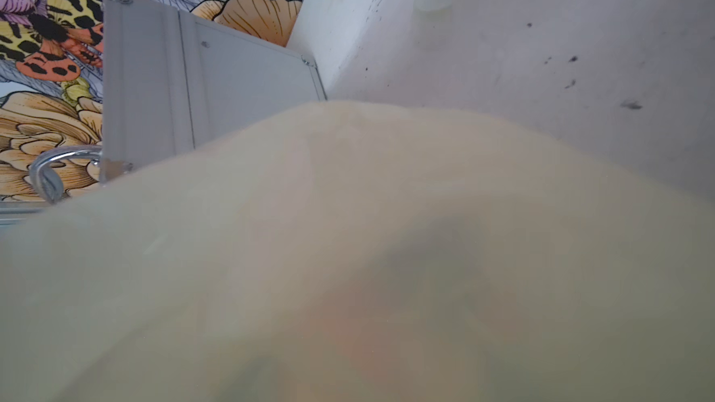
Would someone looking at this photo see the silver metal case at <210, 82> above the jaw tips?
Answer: Yes
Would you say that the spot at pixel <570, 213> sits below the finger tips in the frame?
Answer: No
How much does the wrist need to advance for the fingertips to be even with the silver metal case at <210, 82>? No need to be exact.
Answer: About 15 cm
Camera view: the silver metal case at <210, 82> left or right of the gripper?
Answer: Left
